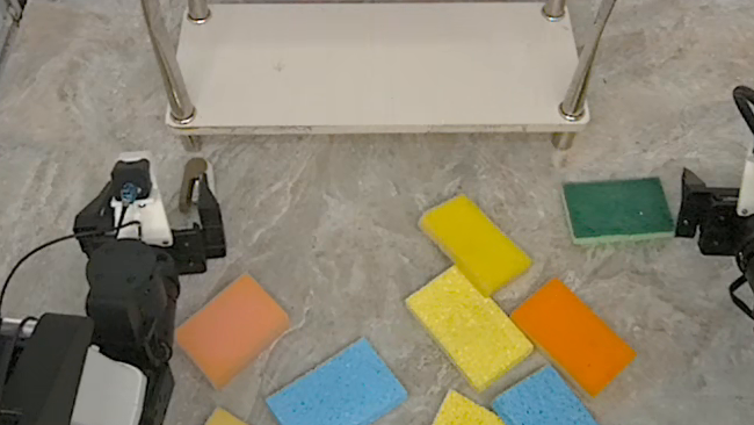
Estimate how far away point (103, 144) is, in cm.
107.5
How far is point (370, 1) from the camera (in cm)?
122.9
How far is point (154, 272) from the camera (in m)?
0.711
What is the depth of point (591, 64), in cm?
94.5
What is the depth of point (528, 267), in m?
0.963
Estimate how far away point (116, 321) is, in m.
0.689
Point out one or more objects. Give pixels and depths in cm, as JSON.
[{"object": "peach pink sponge", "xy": [227, 337], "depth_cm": 90.3}, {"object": "yellow sponge", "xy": [477, 332], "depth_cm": 90.7}]
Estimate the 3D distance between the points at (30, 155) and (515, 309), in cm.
61.0
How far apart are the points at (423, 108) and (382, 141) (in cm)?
7.7
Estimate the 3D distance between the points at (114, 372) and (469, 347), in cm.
38.0
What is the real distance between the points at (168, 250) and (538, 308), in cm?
39.7
